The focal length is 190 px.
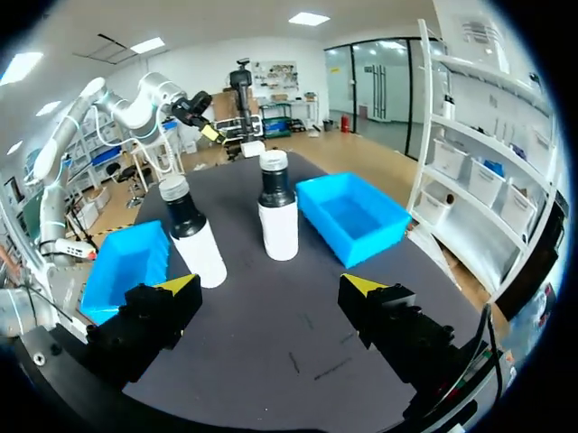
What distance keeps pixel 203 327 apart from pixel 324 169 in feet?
8.154

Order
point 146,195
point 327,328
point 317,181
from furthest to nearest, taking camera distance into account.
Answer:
point 146,195
point 317,181
point 327,328

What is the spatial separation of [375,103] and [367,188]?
4070 millimetres

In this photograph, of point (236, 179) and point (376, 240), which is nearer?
point (376, 240)

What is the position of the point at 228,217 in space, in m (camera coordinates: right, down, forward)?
(-0.130, 0.018, 0.484)

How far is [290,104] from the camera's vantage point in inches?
162.00

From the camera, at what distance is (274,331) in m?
0.241

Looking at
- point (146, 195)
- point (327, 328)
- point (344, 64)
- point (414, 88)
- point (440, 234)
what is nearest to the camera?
point (327, 328)

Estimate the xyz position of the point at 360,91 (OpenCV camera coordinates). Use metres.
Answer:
(1.911, -2.767, 3.488)

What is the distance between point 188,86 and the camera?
317.0 cm

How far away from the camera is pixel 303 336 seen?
23.1 centimetres

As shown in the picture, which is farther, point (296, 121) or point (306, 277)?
point (296, 121)

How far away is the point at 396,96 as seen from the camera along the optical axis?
8.694 ft

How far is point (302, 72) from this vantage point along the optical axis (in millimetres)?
3922

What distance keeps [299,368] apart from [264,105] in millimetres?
4522

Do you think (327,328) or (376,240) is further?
(376,240)

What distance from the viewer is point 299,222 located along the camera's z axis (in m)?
0.449

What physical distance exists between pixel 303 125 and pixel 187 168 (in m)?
2.947

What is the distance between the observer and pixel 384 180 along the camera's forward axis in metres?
2.140

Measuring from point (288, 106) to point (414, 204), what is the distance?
3849 millimetres

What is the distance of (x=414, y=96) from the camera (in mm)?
2226

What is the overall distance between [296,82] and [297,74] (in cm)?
23.3

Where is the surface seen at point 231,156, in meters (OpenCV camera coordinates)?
(-0.760, -0.891, 2.980)
